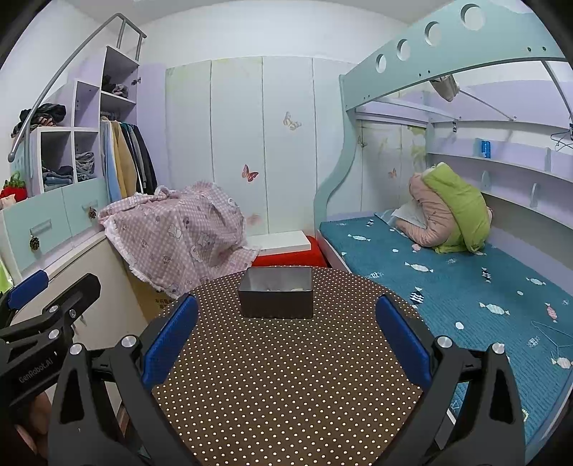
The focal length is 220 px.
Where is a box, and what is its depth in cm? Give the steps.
Pixel: (269, 291)
Opposite edges: (238, 292), (313, 292)
Apparent span = 313 - 238 = 75 px
Actual span ≈ 13.9 cm
Depth = focal length · actual span / apparent span = 220 · 13.9 / 75 = 40.8 cm
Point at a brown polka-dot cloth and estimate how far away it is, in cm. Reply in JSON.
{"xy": [319, 390], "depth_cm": 25.2}
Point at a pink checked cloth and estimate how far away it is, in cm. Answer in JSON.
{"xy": [178, 240], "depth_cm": 91.4}
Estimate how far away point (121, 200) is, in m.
0.965
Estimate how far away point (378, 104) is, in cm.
147.4
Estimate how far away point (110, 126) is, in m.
0.874
